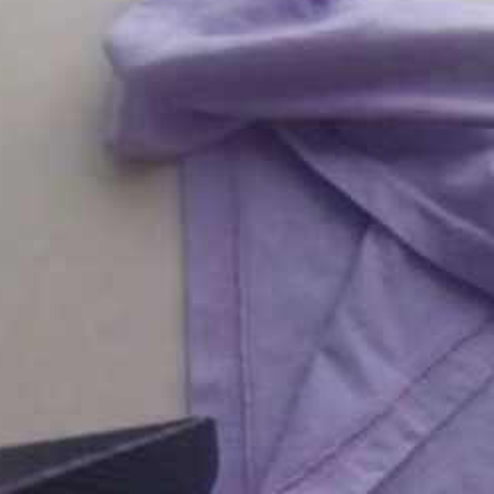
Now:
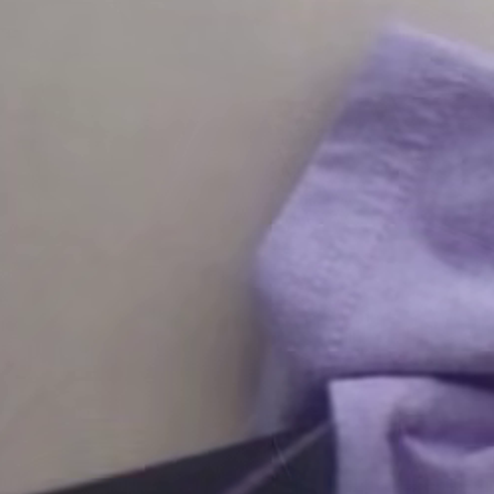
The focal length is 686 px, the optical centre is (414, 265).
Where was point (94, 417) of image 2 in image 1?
[30, 174]
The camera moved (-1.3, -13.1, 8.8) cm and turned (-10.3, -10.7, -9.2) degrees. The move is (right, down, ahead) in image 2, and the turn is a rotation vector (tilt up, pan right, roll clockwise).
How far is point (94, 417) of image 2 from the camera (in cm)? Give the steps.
In image 1: (30, 174)
Lens distortion: too large to triangulate
Depth ≈ 14.8 cm
